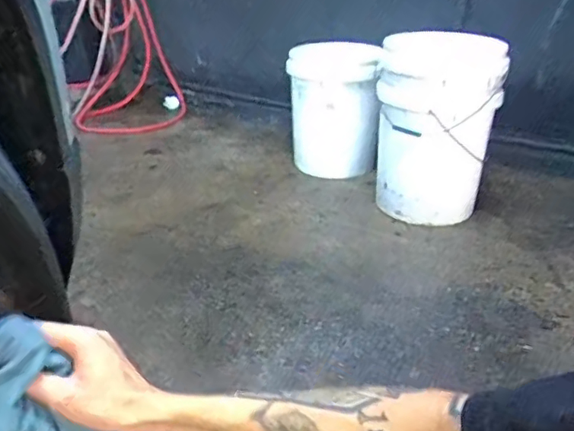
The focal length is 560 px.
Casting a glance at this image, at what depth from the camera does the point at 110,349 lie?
1.553 feet

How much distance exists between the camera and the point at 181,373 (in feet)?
3.20

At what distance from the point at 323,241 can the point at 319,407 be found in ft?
3.12

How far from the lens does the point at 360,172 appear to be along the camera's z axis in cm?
170.8

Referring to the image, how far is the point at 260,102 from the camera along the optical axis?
2.10m

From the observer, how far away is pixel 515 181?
1.55 metres

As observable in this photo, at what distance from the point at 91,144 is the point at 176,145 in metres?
0.32

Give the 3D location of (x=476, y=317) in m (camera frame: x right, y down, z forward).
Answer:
(0.376, 0.202, 1.104)

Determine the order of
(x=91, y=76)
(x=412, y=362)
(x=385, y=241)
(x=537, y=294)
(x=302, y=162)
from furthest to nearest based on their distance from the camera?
1. (x=91, y=76)
2. (x=302, y=162)
3. (x=385, y=241)
4. (x=537, y=294)
5. (x=412, y=362)

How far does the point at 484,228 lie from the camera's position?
4.522 ft

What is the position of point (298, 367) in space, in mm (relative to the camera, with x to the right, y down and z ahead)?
(20, 271, 993)

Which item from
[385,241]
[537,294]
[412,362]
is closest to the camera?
[412,362]

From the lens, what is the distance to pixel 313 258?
1303mm

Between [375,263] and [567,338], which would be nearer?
[567,338]

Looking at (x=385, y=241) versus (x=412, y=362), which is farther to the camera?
(x=385, y=241)

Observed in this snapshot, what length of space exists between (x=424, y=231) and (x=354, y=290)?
32.6 centimetres

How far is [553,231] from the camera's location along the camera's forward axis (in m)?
1.38

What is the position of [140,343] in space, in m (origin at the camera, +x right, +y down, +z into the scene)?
(-0.275, 0.239, 1.043)

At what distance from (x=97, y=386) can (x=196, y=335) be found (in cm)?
62.5

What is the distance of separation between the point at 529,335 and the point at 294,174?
0.85 m

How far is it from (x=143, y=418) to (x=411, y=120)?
3.400 ft

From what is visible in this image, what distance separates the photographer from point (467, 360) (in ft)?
3.29

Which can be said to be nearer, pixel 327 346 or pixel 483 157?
pixel 327 346
